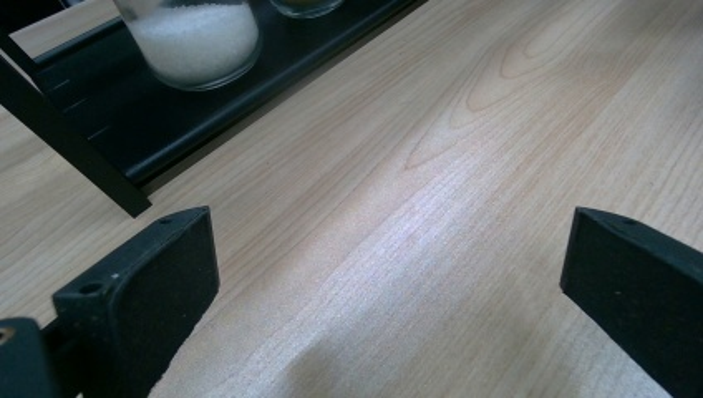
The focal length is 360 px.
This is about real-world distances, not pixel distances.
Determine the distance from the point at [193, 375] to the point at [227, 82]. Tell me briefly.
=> Close to 5.9 in.
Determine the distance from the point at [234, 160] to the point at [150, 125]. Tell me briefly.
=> Close to 2.2 in.
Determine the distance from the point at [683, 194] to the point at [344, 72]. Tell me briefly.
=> Close to 6.5 in.
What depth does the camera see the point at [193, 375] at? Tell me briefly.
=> Roughly 4.6 in.
